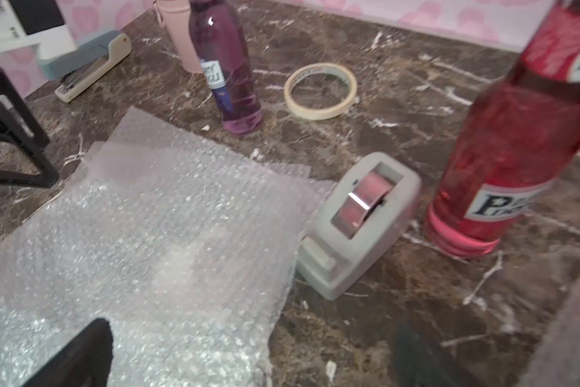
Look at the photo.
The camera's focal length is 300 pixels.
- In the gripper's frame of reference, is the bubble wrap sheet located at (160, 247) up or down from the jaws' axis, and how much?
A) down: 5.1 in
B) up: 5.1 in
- A
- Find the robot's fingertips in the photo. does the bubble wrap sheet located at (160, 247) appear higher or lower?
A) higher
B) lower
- A
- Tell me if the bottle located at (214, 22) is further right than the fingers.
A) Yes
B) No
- B
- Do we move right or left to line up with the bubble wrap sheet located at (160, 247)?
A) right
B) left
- B
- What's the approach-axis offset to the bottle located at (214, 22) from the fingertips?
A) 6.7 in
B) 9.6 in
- B
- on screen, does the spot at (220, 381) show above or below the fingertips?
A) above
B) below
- B
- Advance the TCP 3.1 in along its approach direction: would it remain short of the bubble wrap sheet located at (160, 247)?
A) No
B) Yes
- B
